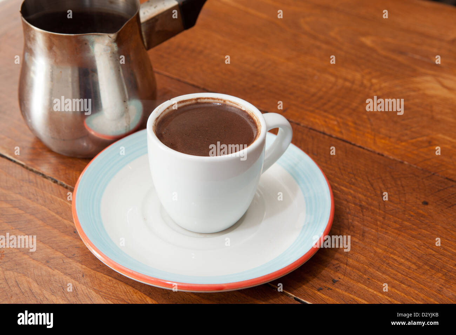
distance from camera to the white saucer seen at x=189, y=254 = 0.369m
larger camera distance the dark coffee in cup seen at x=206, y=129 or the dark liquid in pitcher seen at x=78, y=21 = the dark liquid in pitcher
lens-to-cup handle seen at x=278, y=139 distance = 0.399m
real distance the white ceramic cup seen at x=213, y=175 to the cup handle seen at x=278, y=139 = 0.061m
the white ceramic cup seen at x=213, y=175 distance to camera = 0.355m
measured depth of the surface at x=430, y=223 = 0.403m
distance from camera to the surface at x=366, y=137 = 0.462m
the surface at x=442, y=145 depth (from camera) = 0.457m
